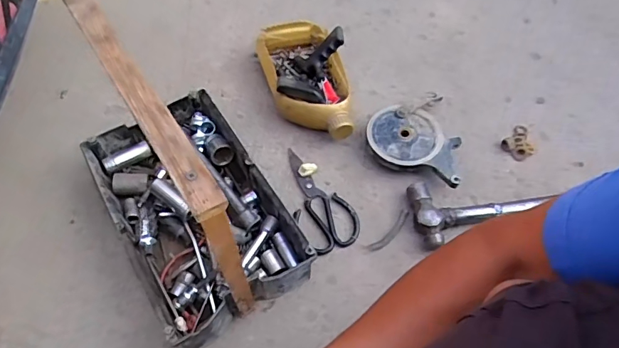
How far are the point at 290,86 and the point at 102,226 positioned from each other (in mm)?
378

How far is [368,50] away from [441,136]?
23.5cm

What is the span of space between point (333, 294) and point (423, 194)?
0.673ft

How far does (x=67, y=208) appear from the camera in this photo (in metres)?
0.725

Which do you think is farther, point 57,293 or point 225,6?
point 225,6

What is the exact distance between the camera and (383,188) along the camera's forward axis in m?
0.746

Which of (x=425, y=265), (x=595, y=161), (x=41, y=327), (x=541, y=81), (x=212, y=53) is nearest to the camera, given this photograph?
(x=425, y=265)

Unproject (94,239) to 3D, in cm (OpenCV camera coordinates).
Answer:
(-33.6, 10.2, 70.0)

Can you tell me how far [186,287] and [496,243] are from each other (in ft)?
1.404

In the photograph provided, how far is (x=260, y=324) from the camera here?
2.117 feet

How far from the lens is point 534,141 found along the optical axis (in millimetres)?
770

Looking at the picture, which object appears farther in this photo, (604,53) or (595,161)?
(604,53)

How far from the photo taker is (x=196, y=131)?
2.503 feet

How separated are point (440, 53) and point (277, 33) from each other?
0.995 ft

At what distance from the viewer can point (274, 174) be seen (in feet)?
2.507

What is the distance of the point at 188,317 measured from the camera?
24.34 inches

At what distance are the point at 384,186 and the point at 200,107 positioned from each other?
33.0cm

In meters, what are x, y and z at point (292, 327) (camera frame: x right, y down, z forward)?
(-0.024, 0.215, 0.634)

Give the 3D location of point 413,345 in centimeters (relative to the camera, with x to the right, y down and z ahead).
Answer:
(8.8, 14.5, 38.5)

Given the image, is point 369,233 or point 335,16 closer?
point 369,233

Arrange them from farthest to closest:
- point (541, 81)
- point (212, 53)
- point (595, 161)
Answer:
1. point (212, 53)
2. point (541, 81)
3. point (595, 161)

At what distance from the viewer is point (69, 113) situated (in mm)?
837

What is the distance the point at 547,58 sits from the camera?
2.741 ft
